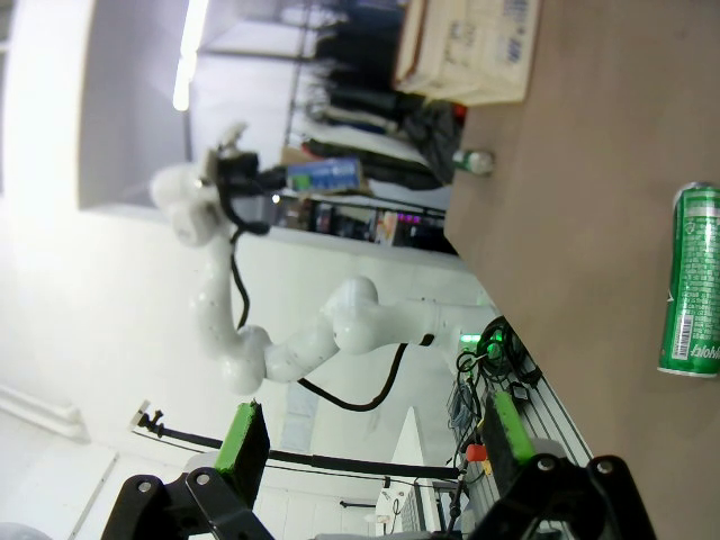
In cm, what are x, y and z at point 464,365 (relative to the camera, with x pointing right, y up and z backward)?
(22.3, -18.6, -86.1)

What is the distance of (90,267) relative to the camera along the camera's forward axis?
169.7 cm

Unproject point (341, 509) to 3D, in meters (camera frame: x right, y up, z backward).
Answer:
(-0.104, -1.293, -2.087)

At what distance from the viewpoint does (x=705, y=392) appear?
0.23 metres

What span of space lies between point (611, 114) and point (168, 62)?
216.3 centimetres

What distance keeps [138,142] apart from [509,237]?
6.713 feet

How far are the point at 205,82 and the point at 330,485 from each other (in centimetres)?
225.0

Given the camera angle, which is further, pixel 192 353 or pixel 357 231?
pixel 357 231

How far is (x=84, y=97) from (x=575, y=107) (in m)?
2.01

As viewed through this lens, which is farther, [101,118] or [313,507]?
[313,507]

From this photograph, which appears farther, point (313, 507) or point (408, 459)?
point (313, 507)

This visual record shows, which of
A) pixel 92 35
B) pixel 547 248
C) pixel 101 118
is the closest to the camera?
pixel 547 248

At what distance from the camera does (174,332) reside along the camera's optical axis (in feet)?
5.80

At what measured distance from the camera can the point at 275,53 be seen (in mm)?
1849

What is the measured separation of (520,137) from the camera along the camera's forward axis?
64.8 cm

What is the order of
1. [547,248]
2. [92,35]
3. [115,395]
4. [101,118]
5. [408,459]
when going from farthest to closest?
[115,395] → [101,118] → [92,35] → [408,459] → [547,248]

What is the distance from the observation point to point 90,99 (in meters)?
1.57

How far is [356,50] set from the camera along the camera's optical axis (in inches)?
59.38

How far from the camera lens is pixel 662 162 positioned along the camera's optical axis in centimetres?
30.6

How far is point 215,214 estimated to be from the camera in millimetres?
791

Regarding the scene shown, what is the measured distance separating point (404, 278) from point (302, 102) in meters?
0.83

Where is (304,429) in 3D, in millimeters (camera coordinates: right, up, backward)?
(-254, -687, -1802)

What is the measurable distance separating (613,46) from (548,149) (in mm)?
193
